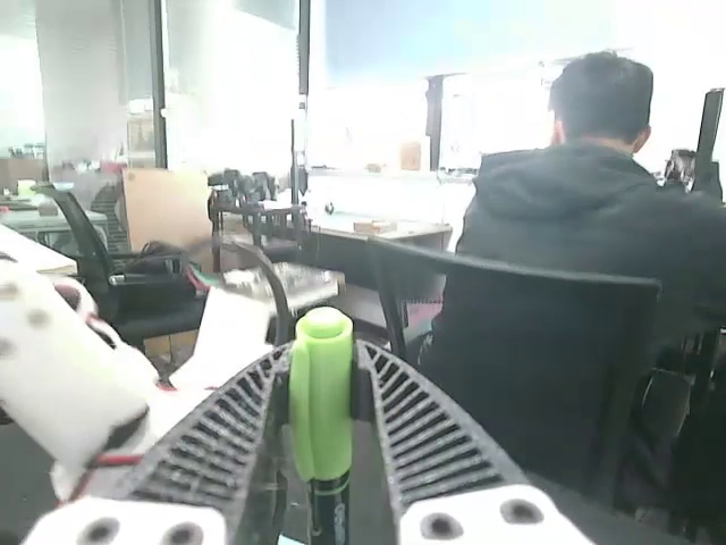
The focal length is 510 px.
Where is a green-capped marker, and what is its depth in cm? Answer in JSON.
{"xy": [321, 358], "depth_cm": 12.0}
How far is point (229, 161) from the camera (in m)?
3.08
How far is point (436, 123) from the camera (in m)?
2.68
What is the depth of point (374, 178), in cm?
286.3
